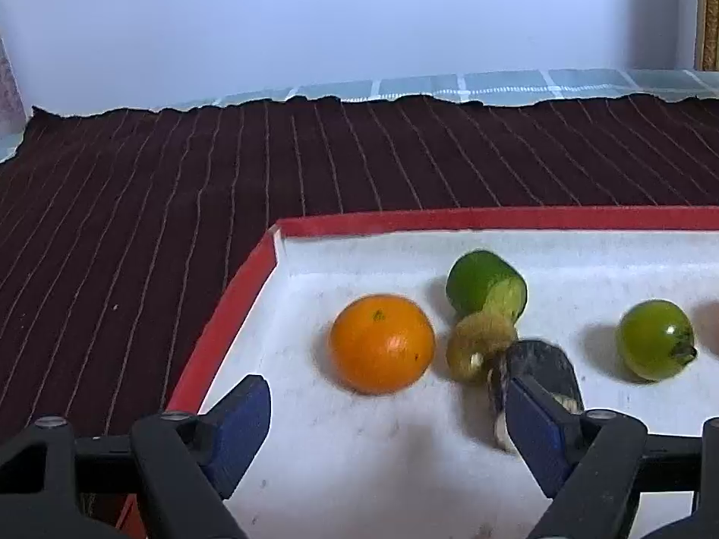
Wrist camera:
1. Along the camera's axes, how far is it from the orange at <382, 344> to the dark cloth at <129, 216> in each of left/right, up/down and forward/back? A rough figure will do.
19 centimeters to the left, 6 centimeters up, 17 centimeters forward
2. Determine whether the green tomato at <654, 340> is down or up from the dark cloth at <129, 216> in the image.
Down
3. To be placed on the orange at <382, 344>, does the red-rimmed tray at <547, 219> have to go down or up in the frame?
Down
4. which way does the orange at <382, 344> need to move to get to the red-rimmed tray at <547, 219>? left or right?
Right
